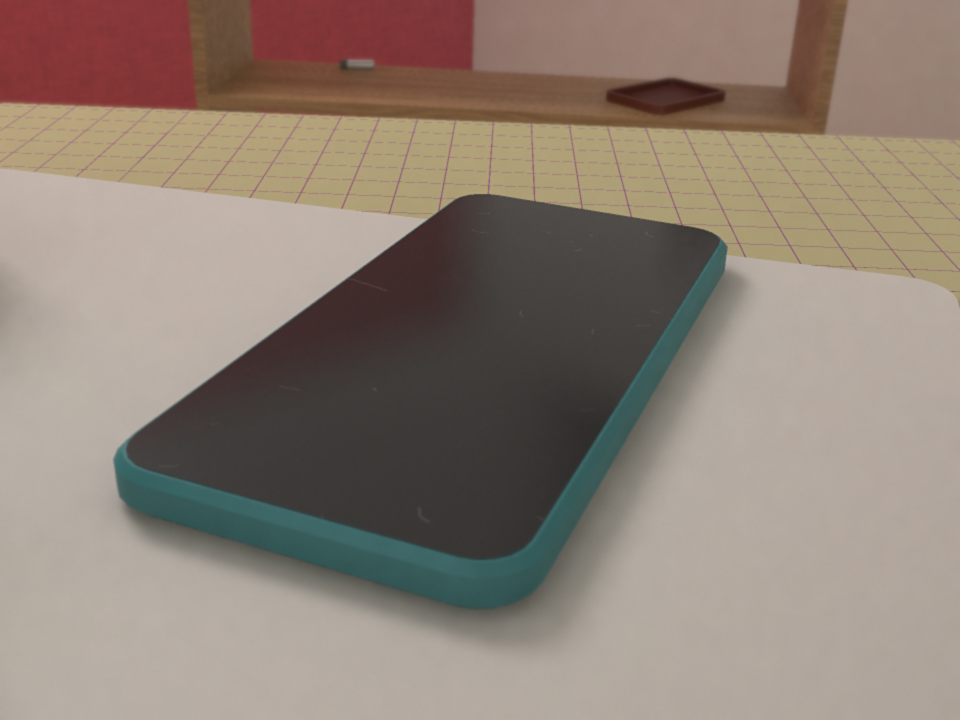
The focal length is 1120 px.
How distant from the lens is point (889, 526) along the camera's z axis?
175mm

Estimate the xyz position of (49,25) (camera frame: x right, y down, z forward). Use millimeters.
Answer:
(-1064, -826, 2776)

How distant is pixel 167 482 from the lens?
16.6 centimetres

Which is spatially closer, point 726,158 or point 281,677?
point 281,677

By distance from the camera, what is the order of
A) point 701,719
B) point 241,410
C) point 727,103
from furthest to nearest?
point 727,103 > point 241,410 > point 701,719

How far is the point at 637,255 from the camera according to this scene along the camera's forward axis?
252mm

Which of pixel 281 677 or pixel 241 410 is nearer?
pixel 281 677

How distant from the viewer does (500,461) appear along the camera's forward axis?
0.17 m

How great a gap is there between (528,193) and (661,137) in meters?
0.08

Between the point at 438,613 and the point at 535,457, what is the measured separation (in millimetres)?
32

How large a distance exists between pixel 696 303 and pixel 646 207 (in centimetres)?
7.9

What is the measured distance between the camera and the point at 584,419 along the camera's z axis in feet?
0.61

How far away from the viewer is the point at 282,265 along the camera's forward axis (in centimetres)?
26.2

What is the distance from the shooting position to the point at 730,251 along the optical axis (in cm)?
28.0

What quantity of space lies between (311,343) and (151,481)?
4.9 centimetres

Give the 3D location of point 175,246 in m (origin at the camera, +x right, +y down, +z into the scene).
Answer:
(-0.073, -0.027, 0.270)

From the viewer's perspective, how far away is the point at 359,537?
156 mm

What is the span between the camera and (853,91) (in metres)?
2.66

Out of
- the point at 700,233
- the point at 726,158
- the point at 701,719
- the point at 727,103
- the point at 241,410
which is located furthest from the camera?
the point at 727,103

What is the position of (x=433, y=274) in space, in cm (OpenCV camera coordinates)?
(-1.0, -1.8, 23.8)

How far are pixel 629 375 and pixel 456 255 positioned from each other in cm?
6.3

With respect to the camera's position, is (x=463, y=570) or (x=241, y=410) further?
(x=241, y=410)

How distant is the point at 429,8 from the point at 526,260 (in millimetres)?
3425
